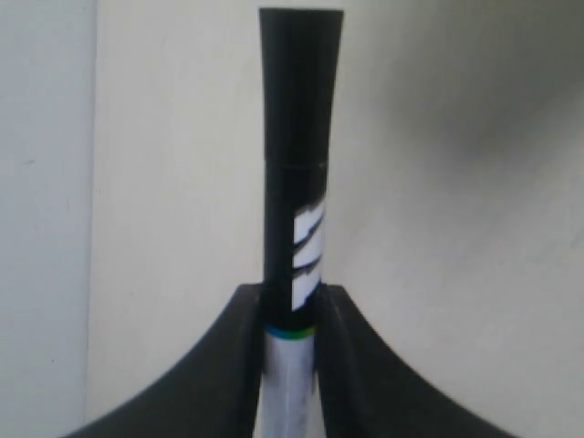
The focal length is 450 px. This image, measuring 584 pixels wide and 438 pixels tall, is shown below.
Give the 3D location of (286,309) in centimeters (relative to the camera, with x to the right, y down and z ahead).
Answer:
(-0.1, 2.4, 9.8)

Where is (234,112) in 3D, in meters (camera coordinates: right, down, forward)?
(-0.025, -0.039, 0.202)

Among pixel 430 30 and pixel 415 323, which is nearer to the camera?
pixel 430 30

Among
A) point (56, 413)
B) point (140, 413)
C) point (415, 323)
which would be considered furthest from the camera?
point (56, 413)

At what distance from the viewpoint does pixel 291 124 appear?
82mm

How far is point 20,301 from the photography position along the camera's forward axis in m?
0.380

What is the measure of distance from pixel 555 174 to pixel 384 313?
75 mm

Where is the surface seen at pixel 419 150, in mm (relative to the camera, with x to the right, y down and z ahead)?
(39, -15, 137)

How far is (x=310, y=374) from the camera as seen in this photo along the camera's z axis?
10.8 centimetres

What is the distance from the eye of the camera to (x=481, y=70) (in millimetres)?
118

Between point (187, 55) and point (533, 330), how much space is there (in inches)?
7.28

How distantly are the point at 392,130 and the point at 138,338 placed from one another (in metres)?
0.297

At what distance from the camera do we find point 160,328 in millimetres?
321

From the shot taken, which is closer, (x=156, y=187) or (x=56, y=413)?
(x=156, y=187)

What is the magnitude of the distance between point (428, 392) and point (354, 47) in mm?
110

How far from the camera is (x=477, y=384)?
13.9 centimetres

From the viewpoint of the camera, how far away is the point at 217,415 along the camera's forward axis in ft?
0.205

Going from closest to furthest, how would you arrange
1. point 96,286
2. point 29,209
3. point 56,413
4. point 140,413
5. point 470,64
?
point 140,413
point 470,64
point 29,209
point 96,286
point 56,413

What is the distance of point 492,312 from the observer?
0.427 feet

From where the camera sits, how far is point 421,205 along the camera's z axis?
0.460 feet

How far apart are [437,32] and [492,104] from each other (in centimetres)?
2.5

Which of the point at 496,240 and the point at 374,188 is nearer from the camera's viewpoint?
the point at 496,240

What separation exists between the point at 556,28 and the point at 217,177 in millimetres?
157
